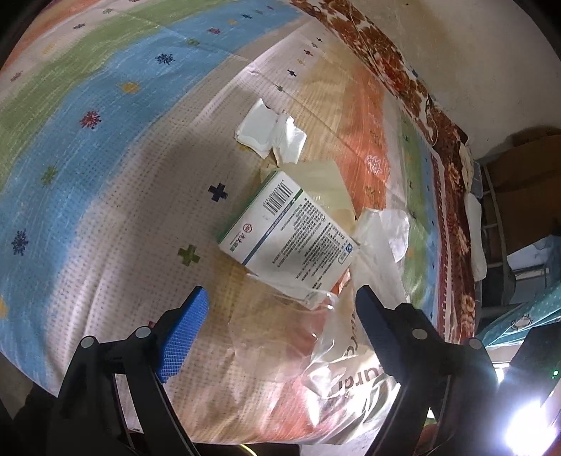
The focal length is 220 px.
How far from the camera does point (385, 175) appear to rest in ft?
1.131

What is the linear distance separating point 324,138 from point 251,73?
0.423ft

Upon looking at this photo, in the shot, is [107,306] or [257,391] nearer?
[107,306]

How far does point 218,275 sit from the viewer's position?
6.21 inches

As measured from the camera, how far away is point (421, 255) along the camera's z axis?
0.378 meters

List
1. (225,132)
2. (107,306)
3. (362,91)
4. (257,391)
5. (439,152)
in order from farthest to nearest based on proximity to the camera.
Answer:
(439,152)
(362,91)
(225,132)
(257,391)
(107,306)

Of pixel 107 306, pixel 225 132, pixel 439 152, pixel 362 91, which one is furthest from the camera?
pixel 439 152

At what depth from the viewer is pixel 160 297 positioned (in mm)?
130

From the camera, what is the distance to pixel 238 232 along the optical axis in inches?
5.77

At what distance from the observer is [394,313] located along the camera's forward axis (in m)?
0.077

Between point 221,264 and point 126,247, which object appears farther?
point 221,264

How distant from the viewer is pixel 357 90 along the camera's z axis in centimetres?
37.7

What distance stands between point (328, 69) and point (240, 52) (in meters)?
0.197

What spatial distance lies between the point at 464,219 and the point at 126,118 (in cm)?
107.4

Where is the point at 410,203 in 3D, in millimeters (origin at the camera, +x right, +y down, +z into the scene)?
(265, -50, 388)

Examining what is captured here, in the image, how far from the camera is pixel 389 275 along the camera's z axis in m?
0.183

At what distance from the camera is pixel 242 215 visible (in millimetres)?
147

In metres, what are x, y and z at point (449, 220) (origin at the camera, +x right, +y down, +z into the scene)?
(0.575, -0.029, 0.583)

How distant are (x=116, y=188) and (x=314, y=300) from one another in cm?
18.3

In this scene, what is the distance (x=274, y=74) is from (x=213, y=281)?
271 millimetres

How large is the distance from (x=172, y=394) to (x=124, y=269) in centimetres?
9.8

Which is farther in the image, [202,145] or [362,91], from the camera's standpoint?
[362,91]

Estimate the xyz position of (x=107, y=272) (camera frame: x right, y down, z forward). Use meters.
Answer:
(-0.119, 0.030, 0.113)
